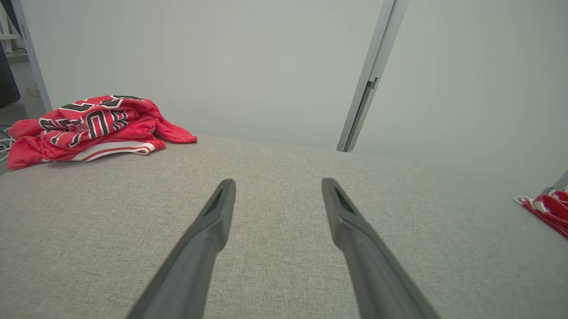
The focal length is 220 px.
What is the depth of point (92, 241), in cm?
19.3
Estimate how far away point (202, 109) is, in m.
0.682
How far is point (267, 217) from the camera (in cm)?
24.9
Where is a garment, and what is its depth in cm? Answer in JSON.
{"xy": [103, 125], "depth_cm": 28.5}
